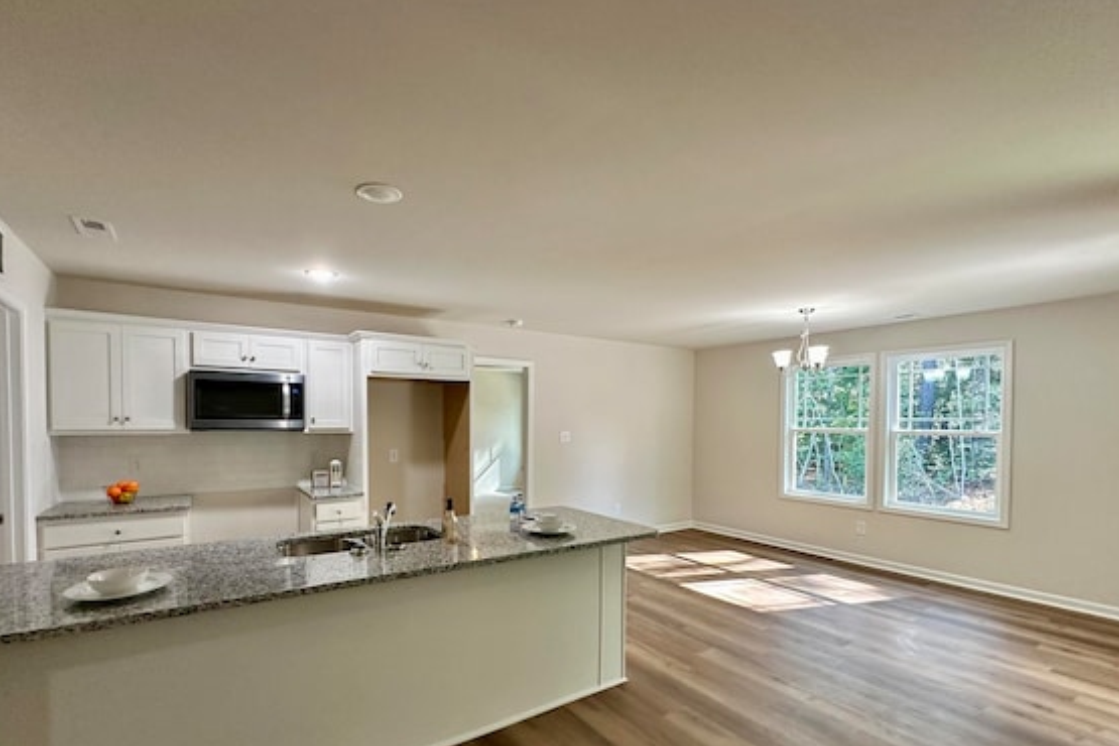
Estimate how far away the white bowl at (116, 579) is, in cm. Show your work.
Opposite edges: (86, 581), (147, 572)
Real size ≈ 20.1 cm
Size in pixels = √((147 - 86)² + (581 - 572)²) = 62 px
Focal length ≈ 550 px
Depth = focal length · real size / size in pixels = 550 · 20.1 / 62 = 178.3 cm
